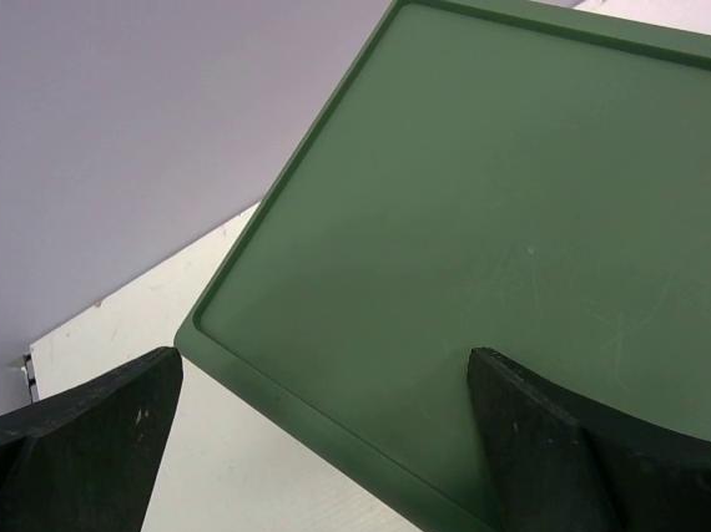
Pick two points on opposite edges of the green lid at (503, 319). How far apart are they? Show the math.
True size ≈ 18.6 cm
Edge pixels: (384, 500), (692, 33)
Size in the image = √((692 - 384)² + (500 - 33)²) = 559 px
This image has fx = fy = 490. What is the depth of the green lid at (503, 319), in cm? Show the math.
Depth = focal length · true size / size in the image = 490 · 18.6 / 559 = 16.3 cm
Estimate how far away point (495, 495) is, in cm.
12.8
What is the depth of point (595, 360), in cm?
14.3
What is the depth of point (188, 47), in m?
0.306
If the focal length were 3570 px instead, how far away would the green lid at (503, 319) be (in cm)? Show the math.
Depth = focal length · true size / size in the image = 3570 · 18.6 / 559 = 118.8 cm
